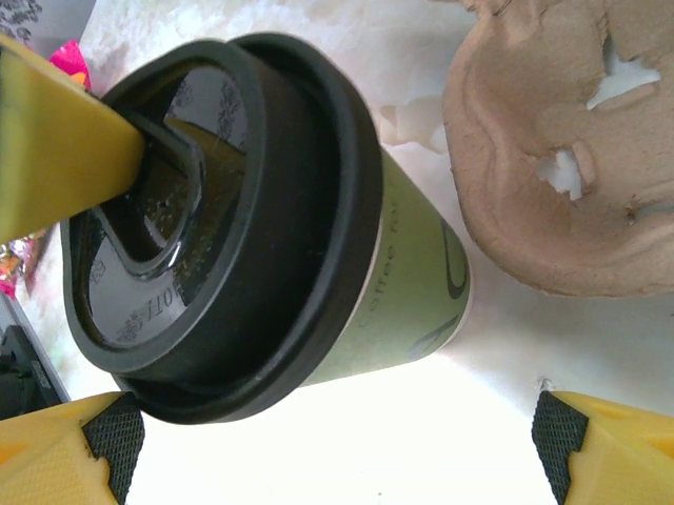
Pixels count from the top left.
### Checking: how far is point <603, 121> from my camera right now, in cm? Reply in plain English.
Point <603, 121> has a depth from the camera of 14.7 cm.

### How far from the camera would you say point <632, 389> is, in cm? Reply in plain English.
The z-distance from the camera to point <632, 389> is 12.9 cm.

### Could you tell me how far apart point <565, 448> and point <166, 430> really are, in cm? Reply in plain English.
Point <565, 448> and point <166, 430> are 24.0 cm apart.

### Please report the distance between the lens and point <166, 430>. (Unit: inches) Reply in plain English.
In this image, the depth of point <166, 430> is roughly 10.0 in.

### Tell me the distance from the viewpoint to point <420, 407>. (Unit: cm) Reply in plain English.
The distance from the camera to point <420, 407> is 16.7 cm.

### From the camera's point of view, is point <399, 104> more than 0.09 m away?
Yes

